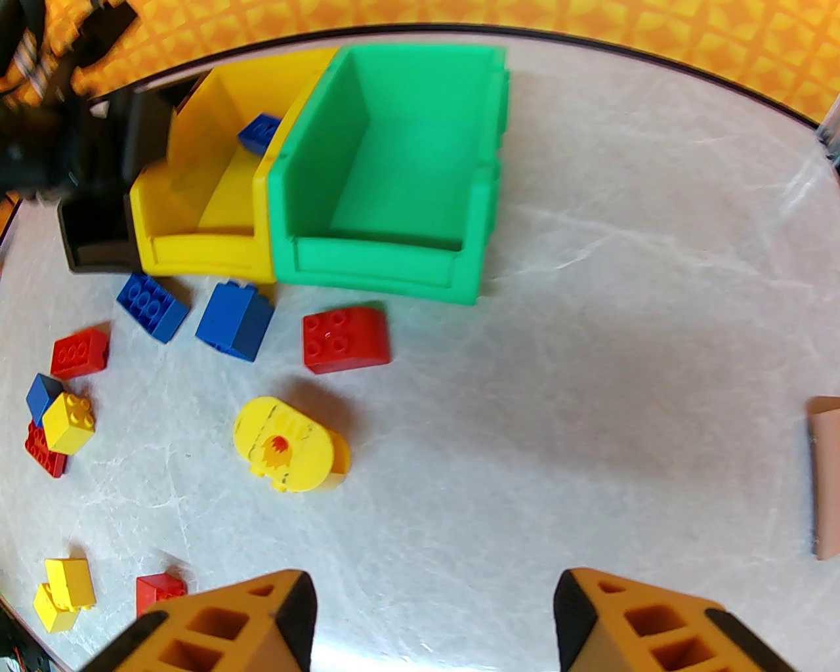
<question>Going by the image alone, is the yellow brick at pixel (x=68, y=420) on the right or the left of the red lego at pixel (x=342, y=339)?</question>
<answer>left</answer>
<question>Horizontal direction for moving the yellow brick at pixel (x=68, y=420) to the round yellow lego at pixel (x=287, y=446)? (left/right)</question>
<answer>right</answer>
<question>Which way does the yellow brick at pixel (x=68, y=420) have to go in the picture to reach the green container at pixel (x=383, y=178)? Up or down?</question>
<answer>up</answer>
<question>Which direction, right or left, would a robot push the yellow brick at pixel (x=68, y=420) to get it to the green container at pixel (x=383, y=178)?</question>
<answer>right</answer>
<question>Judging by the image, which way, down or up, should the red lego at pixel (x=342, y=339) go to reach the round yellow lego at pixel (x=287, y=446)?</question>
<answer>down</answer>
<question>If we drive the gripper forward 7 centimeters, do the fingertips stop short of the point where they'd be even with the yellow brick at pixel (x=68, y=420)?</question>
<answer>Yes.</answer>
